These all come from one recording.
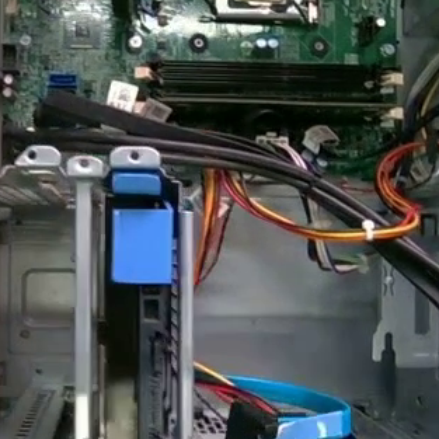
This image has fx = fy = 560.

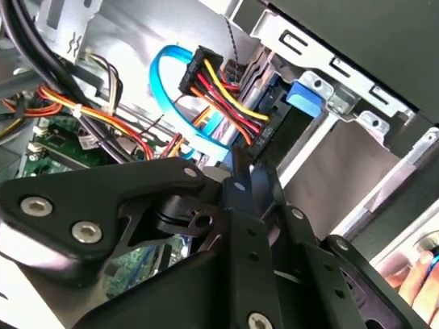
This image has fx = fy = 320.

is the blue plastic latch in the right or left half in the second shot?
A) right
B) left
A)
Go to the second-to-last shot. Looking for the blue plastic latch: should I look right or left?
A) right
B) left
B)
